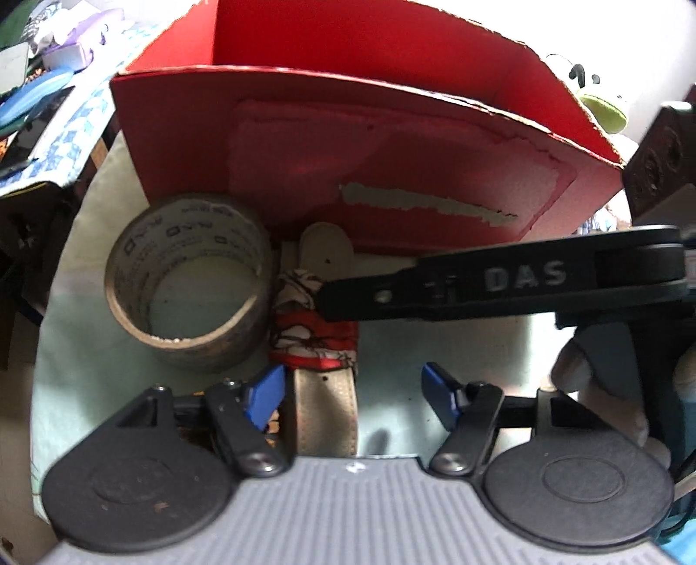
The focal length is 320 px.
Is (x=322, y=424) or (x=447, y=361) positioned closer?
(x=322, y=424)

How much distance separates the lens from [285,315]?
0.521 feet

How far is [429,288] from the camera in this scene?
0.09m

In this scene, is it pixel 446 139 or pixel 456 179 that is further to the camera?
pixel 456 179

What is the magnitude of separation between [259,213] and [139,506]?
156 mm

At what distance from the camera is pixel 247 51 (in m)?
0.23

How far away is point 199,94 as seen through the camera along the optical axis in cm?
9.8

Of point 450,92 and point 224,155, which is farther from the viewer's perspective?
point 450,92

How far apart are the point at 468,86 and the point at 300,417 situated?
0.34 metres

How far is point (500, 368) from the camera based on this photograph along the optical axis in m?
0.21

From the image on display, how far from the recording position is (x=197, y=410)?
8.7cm

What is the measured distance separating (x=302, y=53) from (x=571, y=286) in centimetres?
29.9

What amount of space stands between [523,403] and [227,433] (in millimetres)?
87

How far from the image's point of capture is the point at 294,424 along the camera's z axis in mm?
141

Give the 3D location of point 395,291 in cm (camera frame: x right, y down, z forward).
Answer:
(1.4, 0.1, 12.0)

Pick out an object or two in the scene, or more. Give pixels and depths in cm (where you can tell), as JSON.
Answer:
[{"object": "tape roll", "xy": [187, 296], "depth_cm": 18.5}, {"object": "blue checked cloth", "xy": [65, 130]}, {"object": "pine cone", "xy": [272, 427]}, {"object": "red box", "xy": [391, 165], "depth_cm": 14.7}, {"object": "beige belt", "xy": [324, 417], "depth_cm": 14.3}]

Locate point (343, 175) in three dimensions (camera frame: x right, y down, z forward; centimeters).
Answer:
(-0.7, -5.5, 15.1)

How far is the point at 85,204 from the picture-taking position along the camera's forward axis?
7.52 inches
